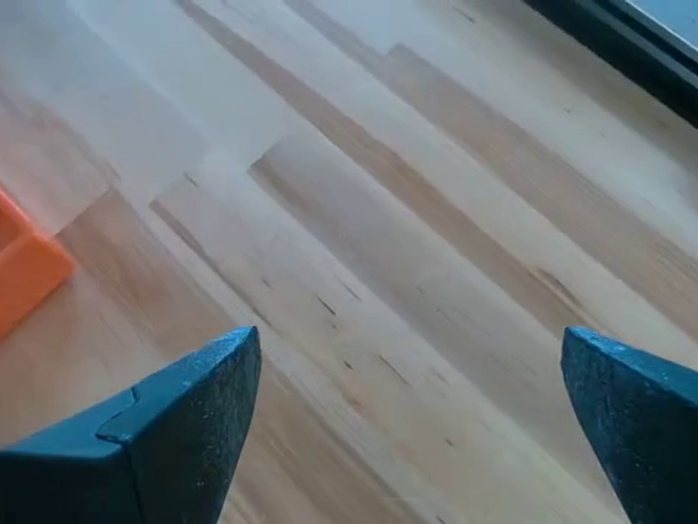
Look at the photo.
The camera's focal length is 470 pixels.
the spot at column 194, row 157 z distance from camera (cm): 25.2
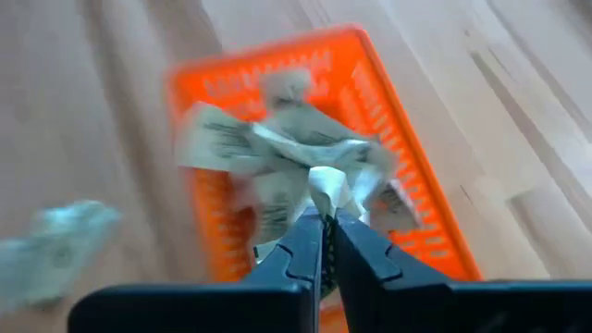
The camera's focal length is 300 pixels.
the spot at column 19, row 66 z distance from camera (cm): 21.7
